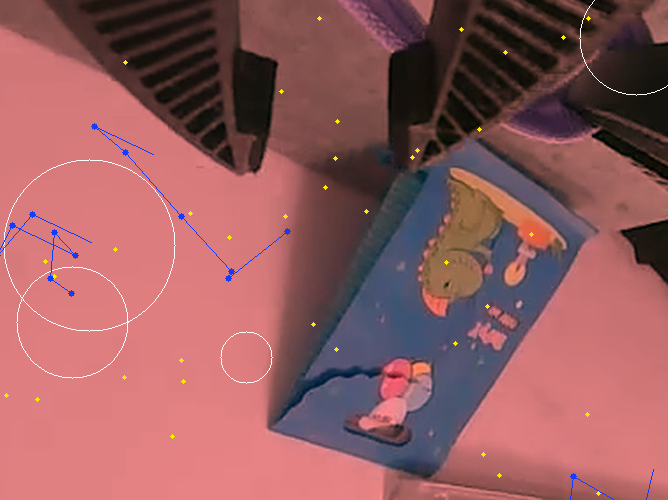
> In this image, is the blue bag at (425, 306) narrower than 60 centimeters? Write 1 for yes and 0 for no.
1
